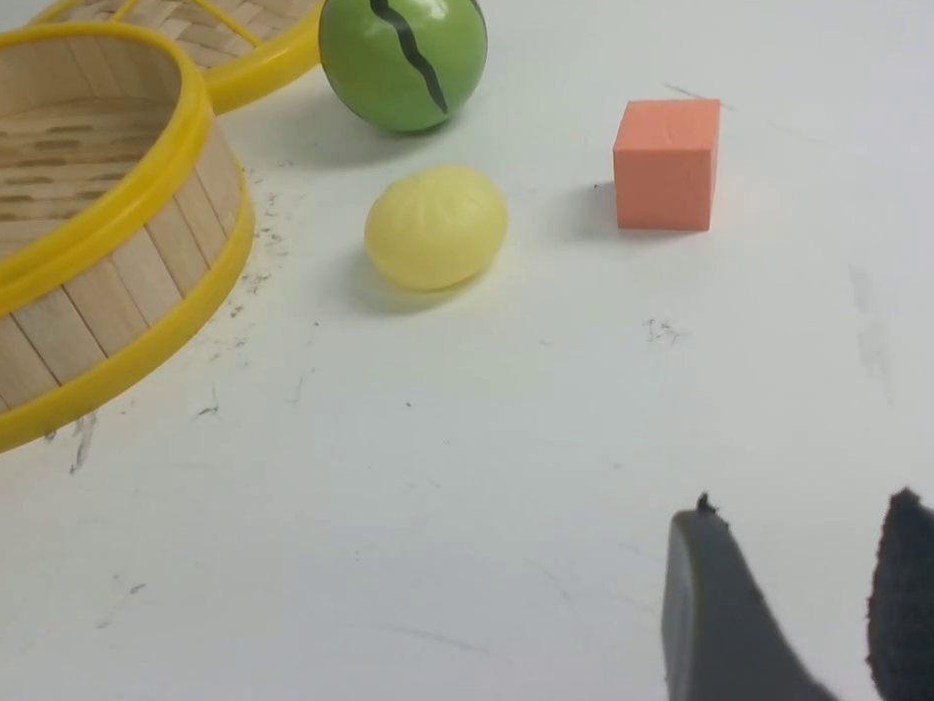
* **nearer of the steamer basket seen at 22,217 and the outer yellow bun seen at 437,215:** outer yellow bun
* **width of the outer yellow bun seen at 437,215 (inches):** 2
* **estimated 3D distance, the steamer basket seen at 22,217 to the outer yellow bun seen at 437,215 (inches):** 7
